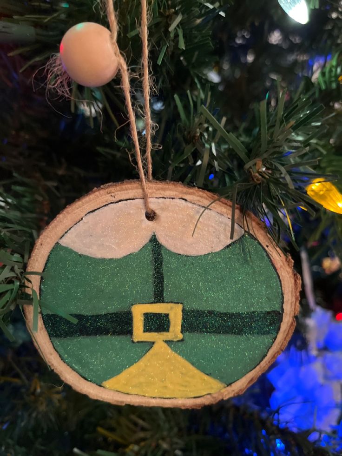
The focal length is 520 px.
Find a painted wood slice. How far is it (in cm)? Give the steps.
Pixel: (161, 296)
Edges: (30, 278), (292, 315)
Span in the image = √((292 − 30)² + (315 − 278)²) = 265 px
Physical span ≈ 8.1 cm
Depth = focal length × physical span ÷ span in the image = 520 × 8.1 ÷ 265 = 15.9 cm
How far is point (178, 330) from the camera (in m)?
0.160
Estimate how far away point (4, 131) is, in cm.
18.8
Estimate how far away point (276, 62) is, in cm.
19.9
